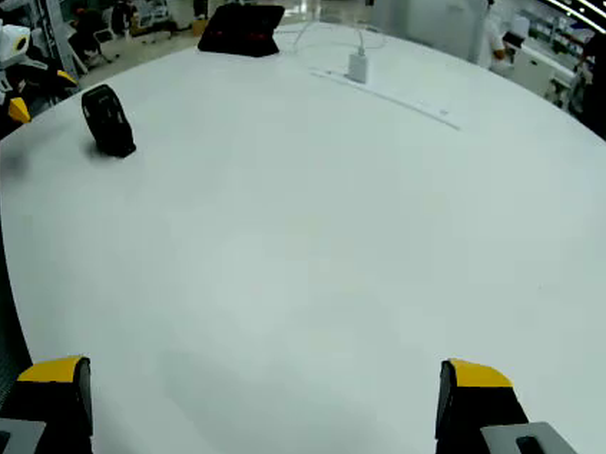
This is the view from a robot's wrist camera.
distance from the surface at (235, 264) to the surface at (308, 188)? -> 10.7 cm
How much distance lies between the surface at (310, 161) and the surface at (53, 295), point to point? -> roughly 28.7 cm
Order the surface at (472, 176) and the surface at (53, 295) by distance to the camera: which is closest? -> Should be the surface at (53, 295).
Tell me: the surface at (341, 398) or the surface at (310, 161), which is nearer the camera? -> That would be the surface at (341, 398).
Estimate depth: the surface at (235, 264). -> The camera is 22.9 cm from the surface at (235, 264).
